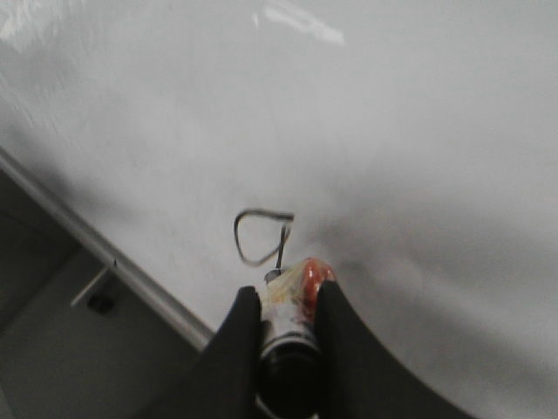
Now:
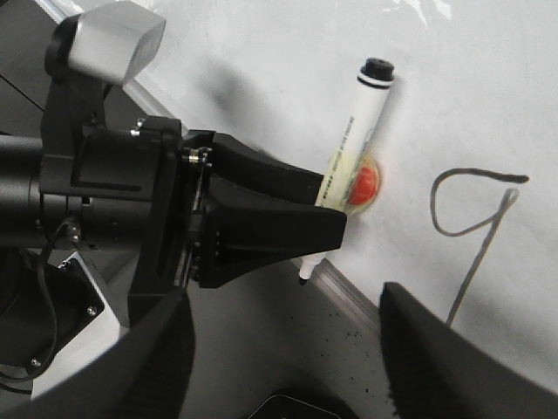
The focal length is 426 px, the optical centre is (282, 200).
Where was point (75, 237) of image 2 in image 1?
moved
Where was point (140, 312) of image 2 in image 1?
on the gripper
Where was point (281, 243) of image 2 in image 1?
moved
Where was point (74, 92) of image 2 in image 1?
moved
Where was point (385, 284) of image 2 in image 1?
on the gripper
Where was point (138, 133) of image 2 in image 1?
moved
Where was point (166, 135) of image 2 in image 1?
moved
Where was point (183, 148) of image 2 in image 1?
moved
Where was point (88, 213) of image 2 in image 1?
moved
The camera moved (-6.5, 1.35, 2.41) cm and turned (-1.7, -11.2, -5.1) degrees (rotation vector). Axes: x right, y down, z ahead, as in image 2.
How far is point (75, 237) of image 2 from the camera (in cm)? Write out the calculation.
In image 1: it moved, so can't triangulate
Estimated depth ≈ 18.6 cm
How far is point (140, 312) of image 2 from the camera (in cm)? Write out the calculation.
In image 1: it moves with the camera, so can't triangulate
Estimated depth ≈ 15.3 cm
